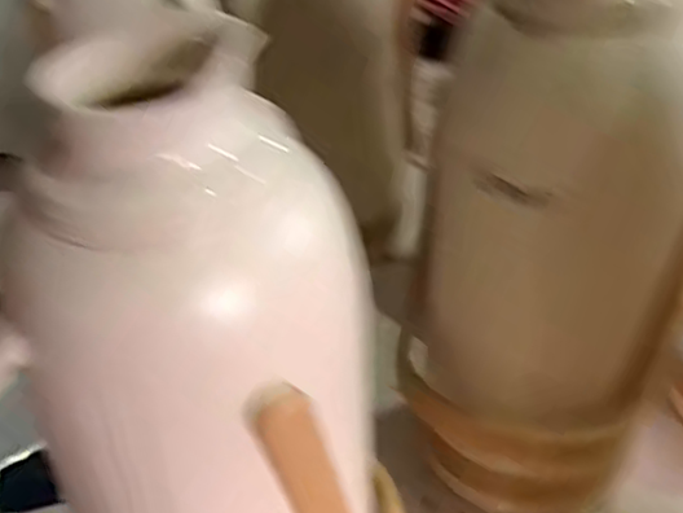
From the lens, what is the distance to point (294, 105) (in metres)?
0.682

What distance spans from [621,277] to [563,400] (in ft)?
0.271

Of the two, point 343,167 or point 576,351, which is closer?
point 576,351

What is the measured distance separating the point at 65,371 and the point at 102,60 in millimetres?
117

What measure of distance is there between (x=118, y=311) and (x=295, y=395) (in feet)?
0.242

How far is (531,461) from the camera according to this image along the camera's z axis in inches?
20.58

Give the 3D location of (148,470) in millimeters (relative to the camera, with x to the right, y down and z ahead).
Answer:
(-80, 89, 336)

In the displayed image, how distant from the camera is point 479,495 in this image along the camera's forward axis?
1.935 feet

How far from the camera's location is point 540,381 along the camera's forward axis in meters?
0.506

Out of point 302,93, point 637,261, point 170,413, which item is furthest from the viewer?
point 302,93

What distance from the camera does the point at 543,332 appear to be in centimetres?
49.6

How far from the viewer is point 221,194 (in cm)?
30.8

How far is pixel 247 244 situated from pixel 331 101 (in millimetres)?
401

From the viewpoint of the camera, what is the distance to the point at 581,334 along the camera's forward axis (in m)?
0.496

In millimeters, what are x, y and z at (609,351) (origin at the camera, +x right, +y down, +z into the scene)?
(156, 57, 499)

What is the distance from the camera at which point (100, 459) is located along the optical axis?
329 mm

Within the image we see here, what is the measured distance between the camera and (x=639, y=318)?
49.3 cm

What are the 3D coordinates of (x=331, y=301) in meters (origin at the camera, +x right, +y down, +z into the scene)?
(-0.004, 0.019, 0.350)

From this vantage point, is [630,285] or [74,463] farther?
[630,285]

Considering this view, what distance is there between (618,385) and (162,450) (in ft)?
0.972

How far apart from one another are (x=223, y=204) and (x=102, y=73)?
2.67 inches

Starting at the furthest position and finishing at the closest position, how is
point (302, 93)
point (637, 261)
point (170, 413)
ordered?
point (302, 93) > point (637, 261) > point (170, 413)
